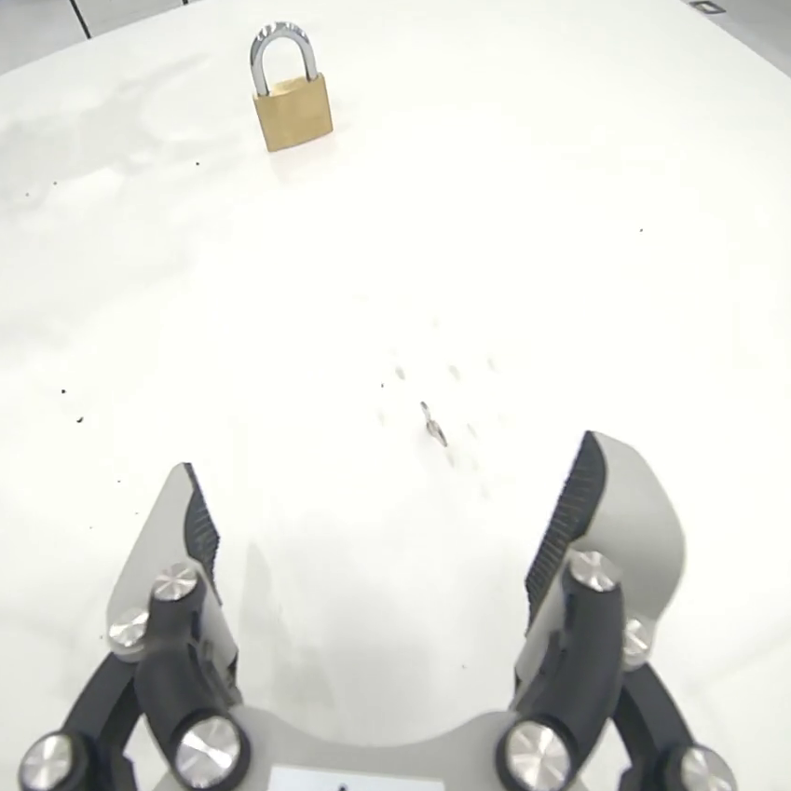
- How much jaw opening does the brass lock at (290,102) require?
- Approximately 4.1 cm.
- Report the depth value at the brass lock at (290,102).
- Approximately 26.2 cm.
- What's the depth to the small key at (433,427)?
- Approximately 19.5 cm.
